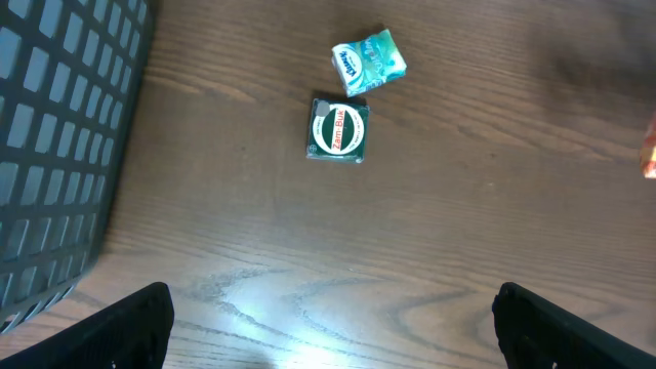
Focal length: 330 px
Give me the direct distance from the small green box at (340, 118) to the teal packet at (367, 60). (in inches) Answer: About 2.7 in
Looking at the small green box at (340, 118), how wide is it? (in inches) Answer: About 2.4 in
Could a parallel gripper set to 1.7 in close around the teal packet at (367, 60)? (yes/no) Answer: No
